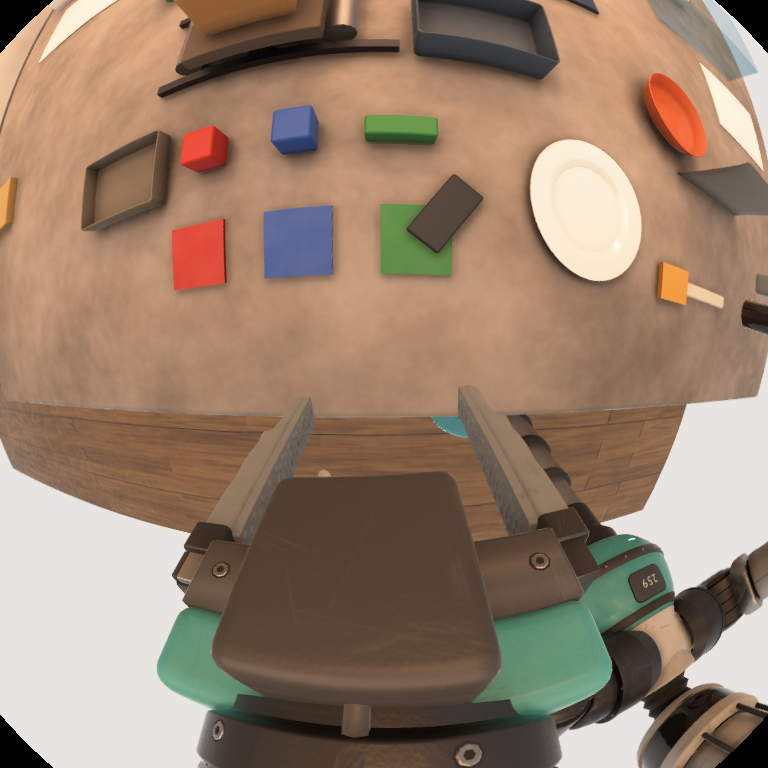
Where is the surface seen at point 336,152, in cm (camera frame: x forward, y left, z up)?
(30.9, 6.1, 29.5)

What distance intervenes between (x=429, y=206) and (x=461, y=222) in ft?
0.144

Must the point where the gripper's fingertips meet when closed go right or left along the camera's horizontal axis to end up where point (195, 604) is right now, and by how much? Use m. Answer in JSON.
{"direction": "left", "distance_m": 0.039}

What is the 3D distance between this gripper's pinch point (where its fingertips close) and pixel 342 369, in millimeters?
251

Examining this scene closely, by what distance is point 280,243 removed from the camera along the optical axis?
0.344m

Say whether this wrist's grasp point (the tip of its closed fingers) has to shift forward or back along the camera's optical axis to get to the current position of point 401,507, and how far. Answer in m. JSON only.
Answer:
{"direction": "back", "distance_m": 0.127}

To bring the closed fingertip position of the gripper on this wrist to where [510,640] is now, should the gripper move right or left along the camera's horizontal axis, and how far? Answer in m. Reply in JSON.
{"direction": "right", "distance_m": 0.020}

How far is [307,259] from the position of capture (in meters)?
0.353

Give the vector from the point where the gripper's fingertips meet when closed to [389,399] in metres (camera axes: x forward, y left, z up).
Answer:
(0.259, -0.007, -0.010)

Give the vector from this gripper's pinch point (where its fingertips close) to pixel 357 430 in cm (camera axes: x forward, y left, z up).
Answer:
(133.2, 13.2, -21.9)

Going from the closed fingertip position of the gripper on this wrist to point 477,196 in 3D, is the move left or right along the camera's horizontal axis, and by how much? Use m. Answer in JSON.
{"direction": "right", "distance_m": 0.116}

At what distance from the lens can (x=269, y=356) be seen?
0.402 meters

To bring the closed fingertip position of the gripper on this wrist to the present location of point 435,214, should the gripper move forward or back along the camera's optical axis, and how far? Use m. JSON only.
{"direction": "forward", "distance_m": 0.161}

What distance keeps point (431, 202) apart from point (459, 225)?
1.76 inches

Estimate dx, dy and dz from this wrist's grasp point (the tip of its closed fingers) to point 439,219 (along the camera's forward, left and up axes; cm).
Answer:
(16.3, -6.7, 21.2)

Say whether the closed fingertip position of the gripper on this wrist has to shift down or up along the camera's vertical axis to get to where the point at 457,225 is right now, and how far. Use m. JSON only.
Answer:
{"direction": "up", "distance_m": 0.207}

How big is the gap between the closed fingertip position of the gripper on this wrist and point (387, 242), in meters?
0.259

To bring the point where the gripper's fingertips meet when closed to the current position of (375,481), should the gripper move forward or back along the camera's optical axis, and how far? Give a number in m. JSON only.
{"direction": "back", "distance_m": 0.121}

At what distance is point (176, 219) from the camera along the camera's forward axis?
325 millimetres

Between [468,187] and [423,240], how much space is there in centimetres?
9.4
